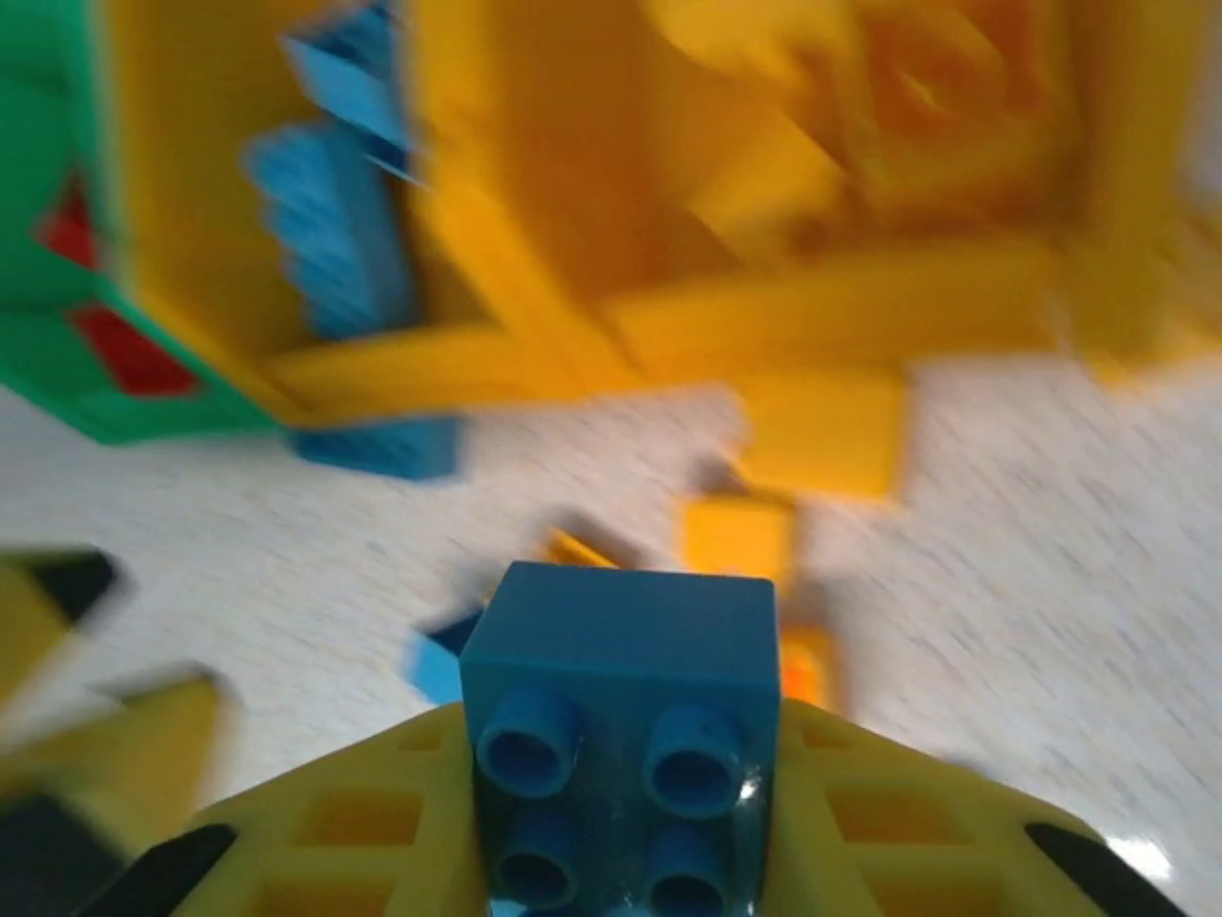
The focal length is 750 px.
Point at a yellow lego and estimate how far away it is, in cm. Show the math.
Pixel: (736, 535)
Opposite edges: (683, 531), (794, 547)
Apparent size = √((794 - 683)² + (547 - 531)²) = 112 px
Physical size ≈ 3.0 cm
Depth = focal length × physical size / apparent size = 750 × 3.0 / 112 = 20.1 cm
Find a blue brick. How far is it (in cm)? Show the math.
Pixel: (333, 220)
Opposite edges: (285, 247), (392, 210)
Apparent size = √((392 - 285)² + (247 - 210)²) = 113 px
Physical size ≈ 3.6 cm
Depth = focal length × physical size / apparent size = 750 × 3.6 / 113 = 23.9 cm
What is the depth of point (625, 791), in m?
0.076
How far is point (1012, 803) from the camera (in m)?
0.065
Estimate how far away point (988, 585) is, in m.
0.182
